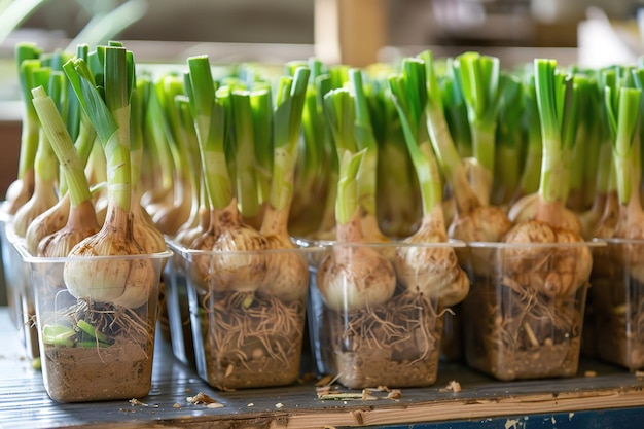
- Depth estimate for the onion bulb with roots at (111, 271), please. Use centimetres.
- ~84 cm
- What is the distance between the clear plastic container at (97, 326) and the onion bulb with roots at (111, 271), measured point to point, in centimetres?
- ~4 cm
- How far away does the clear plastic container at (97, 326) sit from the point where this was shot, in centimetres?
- ~85 cm
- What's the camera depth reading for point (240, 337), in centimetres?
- ~90 cm
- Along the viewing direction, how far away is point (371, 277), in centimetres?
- ~90 cm
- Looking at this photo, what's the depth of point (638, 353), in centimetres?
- ~97 cm
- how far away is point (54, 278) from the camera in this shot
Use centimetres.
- ~85 cm
